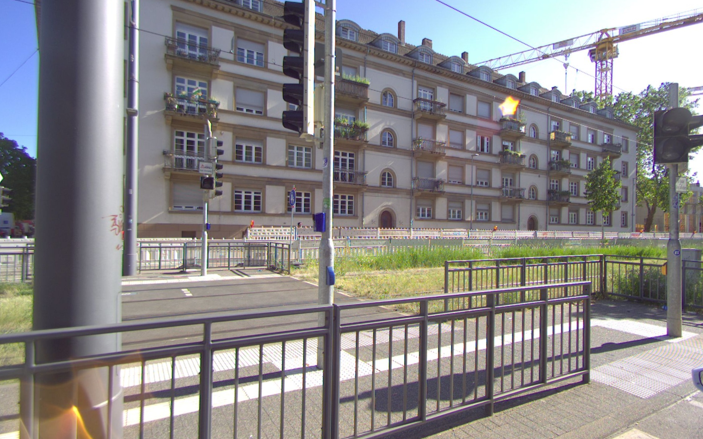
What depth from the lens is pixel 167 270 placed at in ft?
39.0

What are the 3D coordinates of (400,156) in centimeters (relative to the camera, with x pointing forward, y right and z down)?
(3069, 406, -505)

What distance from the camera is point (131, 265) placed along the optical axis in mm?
11170

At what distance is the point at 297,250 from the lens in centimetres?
1432

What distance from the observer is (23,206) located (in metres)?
1.62

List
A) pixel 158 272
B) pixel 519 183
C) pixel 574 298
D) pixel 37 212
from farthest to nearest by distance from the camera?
pixel 519 183, pixel 158 272, pixel 574 298, pixel 37 212

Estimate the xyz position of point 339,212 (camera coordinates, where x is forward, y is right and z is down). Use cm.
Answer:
(2805, -89, -48)

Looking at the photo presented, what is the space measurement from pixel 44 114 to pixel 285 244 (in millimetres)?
12564

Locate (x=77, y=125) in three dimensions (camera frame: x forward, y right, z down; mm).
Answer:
(1682, -1244, -412)

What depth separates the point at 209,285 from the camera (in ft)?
30.0

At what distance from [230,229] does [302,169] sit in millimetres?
6383

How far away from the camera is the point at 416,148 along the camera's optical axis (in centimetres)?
3058

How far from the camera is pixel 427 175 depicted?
3231 cm

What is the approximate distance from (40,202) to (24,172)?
0.18 m

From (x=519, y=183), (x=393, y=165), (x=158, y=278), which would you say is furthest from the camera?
(x=519, y=183)

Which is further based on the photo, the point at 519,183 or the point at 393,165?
the point at 519,183

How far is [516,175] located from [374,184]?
57.8 ft

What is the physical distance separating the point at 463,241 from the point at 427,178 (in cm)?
1440

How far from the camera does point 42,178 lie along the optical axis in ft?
5.35

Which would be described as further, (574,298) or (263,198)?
(263,198)

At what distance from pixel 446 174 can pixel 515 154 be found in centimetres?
925

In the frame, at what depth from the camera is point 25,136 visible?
5.25 ft
